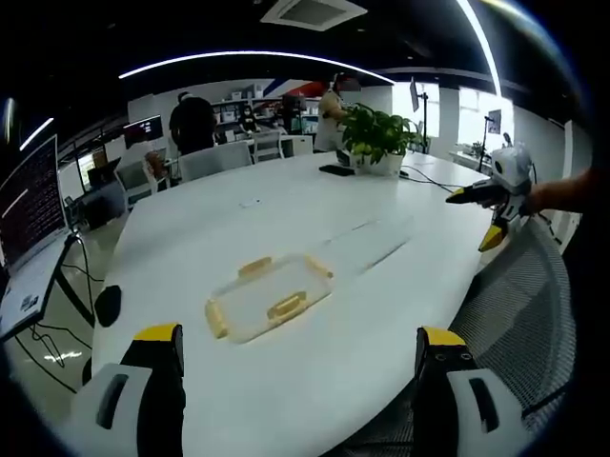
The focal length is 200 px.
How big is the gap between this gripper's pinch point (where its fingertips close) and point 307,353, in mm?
128

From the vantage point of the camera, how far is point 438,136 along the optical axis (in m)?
3.940

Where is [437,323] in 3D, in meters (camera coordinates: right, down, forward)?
(0.195, 0.126, 0.223)

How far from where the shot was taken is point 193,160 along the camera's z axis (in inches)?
39.21

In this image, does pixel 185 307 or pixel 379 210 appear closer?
pixel 185 307

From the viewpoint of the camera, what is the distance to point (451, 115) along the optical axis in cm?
340.8

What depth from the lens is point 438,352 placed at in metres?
0.067

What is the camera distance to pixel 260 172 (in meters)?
0.948

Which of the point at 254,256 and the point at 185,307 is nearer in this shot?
the point at 185,307

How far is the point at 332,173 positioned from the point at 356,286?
0.671m

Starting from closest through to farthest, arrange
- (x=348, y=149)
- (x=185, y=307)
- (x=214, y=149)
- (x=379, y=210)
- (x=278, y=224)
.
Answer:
(x=185, y=307)
(x=278, y=224)
(x=379, y=210)
(x=348, y=149)
(x=214, y=149)

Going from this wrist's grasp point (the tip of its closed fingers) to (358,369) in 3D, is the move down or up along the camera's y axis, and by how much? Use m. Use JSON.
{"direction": "down", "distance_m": 0.105}

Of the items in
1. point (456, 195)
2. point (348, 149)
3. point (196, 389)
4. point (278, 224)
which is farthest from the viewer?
point (348, 149)

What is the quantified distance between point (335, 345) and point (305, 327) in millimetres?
47

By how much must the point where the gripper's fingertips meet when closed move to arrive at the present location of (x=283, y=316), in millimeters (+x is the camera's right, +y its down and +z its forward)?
(-22, 56, 126)

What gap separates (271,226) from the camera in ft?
1.576

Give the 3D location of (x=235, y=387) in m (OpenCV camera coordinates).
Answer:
(-0.075, 0.172, 0.173)

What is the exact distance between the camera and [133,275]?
0.328 meters

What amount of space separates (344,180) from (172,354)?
79.9cm

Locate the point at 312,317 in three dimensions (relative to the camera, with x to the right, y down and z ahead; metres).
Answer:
(0.014, 0.112, 0.260)

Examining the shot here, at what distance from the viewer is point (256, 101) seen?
4872mm

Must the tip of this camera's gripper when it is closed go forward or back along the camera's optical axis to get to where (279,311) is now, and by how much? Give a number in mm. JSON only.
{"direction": "forward", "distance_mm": 119}

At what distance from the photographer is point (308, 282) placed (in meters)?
0.316

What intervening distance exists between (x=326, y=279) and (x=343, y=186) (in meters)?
0.479

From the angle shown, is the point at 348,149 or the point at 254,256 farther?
the point at 348,149

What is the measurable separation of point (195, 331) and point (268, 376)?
12.4cm

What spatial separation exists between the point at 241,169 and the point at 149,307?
3.117 feet
